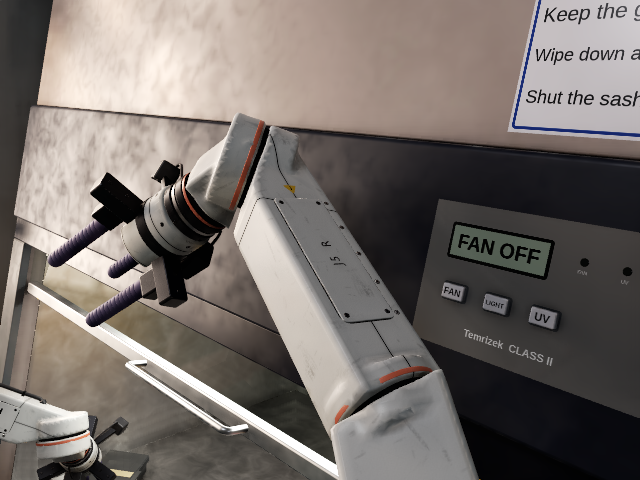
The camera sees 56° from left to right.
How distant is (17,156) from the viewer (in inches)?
54.11

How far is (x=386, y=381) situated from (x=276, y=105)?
17.02 inches

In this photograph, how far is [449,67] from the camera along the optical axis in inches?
21.65

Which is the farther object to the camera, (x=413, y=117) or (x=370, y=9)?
(x=370, y=9)

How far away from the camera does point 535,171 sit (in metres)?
0.474

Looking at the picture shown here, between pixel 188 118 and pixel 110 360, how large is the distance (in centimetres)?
77.3

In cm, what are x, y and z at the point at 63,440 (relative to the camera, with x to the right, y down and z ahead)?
(-43.3, 33.9, 100.9)

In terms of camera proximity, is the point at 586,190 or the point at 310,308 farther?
the point at 586,190

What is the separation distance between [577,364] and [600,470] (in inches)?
2.93

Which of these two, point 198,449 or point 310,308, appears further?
point 198,449

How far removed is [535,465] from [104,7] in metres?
0.978

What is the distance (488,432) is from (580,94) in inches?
11.06

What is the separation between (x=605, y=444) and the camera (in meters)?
0.424

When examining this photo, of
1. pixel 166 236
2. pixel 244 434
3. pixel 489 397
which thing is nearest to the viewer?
pixel 489 397

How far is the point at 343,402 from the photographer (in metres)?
0.374

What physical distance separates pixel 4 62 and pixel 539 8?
122.0cm

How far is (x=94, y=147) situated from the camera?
99.7 centimetres

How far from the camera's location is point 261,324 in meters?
0.681

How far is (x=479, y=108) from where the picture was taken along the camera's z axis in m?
0.526

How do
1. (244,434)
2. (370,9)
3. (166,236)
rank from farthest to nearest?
(244,434), (370,9), (166,236)

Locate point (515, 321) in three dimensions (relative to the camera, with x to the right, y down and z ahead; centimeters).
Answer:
(15.5, 6.5, 47.5)

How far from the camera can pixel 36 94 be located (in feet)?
4.521

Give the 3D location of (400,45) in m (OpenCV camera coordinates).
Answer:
(0.080, -0.192, 0.591)
